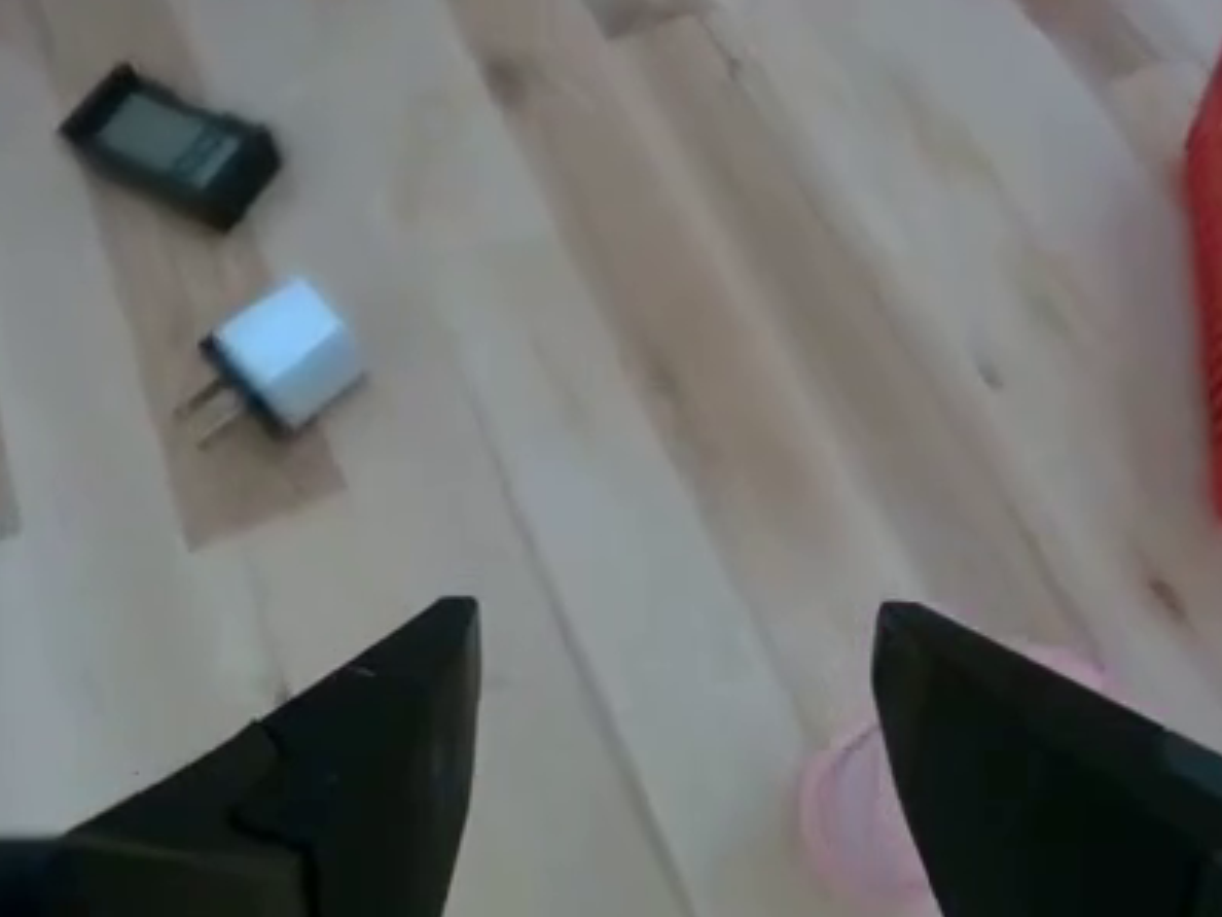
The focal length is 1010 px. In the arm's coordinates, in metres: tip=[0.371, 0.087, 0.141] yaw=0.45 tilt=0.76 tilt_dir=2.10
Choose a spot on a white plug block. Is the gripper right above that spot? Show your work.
White plug block: pixel (282, 359)
Where the gripper would land: (669, 782)
Offset right in the picture ≈ -0.100 m
Offset up in the picture ≈ 0.105 m
Picture right, in the arm's axes = (cos(yaw), sin(yaw)) = (cos(0.45), sin(0.45)) = (0.900, 0.435)
Picture up, in the arm's axes = (-sin(yaw), cos(yaw)) = (-0.435, 0.900)
Move = offset right × picture right + offset up × picture up = -0.100 × (0.900, 0.435) + 0.105 × (-0.435, 0.900) = (-0.136, 0.051) m
New position = tip + move = (0.371, 0.087) + (-0.136, 0.051) = (0.235, 0.138) m
Length of the move = √((-0.136)² + 0.051²) = 0.145 m
Lined up (within 0.02 m)? 0.145 ≥ 0.02, so no
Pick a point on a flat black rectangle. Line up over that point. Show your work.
Flat black rectangle: pixel (168, 146)
Where the gripper would land: (669, 782)
Offset right in the picture ≈ -0.152 m
Offset up in the picture ≈ 0.190 m
Picture right, in the arm's axes = (cos(yaw), sin(yaw)) = (cos(0.45), sin(0.45)) = (0.900, 0.435)
Picture up, in the arm's axes = (-sin(yaw), cos(yaw)) = (-0.435, 0.900)
Move = offset right × picture right + offset up × picture up = -0.152 × (0.900, 0.435) + 0.190 × (-0.435, 0.900) = (-0.219, 0.105) m
New position = tip + move = (0.371, 0.087) + (-0.219, 0.105) = (0.152, 0.192) m
Length of the move = √((-0.219)² + 0.105²) = 0.243 m
Lined up before the move (within 0.02 m)? 0.243 ≥ 0.02, so no
